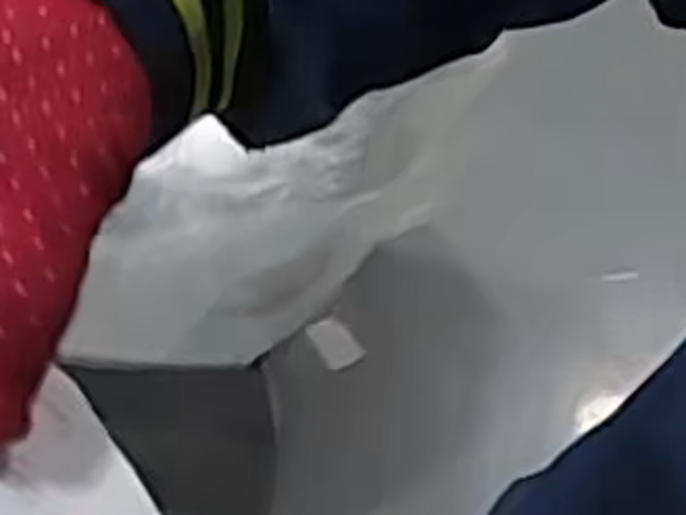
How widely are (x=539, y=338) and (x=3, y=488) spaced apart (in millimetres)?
1190

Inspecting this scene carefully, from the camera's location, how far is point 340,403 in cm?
138.9

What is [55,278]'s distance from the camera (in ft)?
0.828

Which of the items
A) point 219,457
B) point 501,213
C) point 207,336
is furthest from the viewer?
point 501,213

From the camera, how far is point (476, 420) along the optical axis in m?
1.419

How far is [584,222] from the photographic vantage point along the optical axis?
4.568ft

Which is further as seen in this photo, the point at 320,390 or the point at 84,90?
the point at 320,390

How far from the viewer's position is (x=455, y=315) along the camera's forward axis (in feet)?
4.596

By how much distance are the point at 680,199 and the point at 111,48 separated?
119.1cm

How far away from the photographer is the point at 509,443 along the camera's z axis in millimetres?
1425

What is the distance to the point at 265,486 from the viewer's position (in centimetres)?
113.7

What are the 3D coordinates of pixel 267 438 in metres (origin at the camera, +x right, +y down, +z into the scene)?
(-0.061, 0.146, 1.070)

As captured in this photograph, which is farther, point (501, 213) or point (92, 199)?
point (501, 213)

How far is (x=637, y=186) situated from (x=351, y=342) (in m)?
0.336

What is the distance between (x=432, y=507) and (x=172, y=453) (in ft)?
1.367

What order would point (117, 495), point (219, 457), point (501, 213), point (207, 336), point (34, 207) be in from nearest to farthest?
1. point (34, 207)
2. point (117, 495)
3. point (207, 336)
4. point (219, 457)
5. point (501, 213)

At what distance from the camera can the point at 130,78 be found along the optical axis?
269 mm

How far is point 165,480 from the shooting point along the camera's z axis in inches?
42.84

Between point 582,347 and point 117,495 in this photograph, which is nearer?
point 117,495

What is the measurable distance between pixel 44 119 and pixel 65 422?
0.223ft

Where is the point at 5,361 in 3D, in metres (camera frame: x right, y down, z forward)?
(-0.065, 0.020, 0.252)

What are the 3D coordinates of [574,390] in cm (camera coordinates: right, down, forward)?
(24.6, 14.1, 143.0)

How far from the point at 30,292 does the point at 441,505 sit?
1197 millimetres
